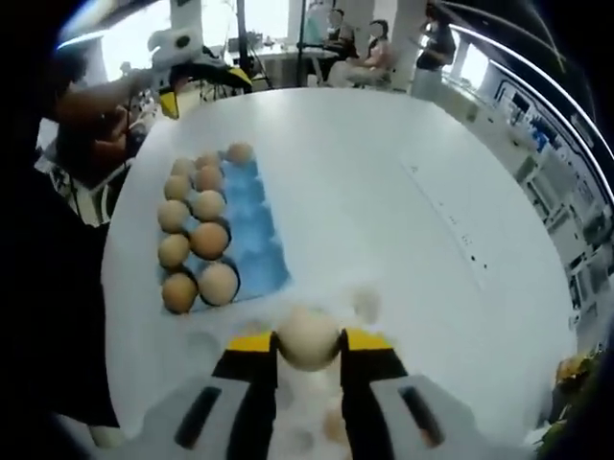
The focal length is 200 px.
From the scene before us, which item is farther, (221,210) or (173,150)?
(173,150)

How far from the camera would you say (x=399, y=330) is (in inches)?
7.03

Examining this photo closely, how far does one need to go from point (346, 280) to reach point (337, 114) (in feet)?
1.399

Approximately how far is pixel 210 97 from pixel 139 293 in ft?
10.102

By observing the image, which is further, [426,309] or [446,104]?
[446,104]

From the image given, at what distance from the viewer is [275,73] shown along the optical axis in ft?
5.667

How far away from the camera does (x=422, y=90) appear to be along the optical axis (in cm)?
137.8

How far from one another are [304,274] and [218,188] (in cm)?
15.0

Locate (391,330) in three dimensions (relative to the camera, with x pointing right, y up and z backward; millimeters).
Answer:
(81, -92, -172)

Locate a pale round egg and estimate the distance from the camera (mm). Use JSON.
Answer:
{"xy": [307, 336], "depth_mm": 97}

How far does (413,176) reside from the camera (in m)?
0.323

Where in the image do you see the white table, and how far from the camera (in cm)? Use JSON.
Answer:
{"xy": [384, 193], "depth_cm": 29.1}

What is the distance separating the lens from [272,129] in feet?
1.218

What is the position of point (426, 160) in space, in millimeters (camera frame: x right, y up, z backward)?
(254, 166, -364)

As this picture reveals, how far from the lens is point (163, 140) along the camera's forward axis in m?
0.364

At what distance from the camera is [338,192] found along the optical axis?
283mm

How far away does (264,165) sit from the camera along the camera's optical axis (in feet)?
1.003

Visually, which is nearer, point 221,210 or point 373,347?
point 373,347

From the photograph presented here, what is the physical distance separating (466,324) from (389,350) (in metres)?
0.212

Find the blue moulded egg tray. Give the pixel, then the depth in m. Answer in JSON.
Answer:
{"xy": [251, 230], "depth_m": 0.211}
